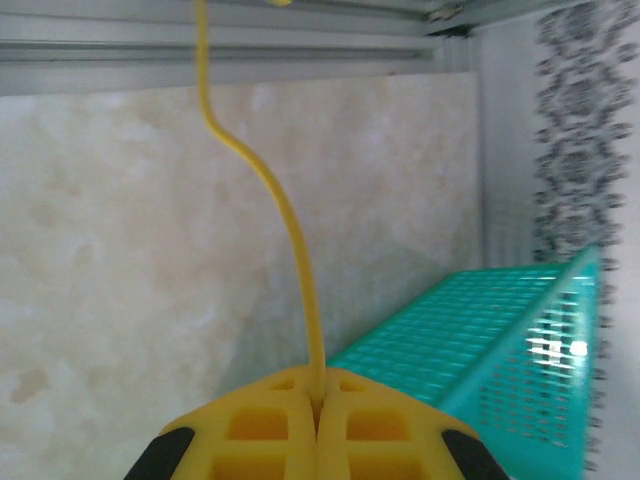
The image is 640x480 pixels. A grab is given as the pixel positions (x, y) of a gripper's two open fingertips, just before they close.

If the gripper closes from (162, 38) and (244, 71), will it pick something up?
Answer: No

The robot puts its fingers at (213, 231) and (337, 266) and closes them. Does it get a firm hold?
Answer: Yes

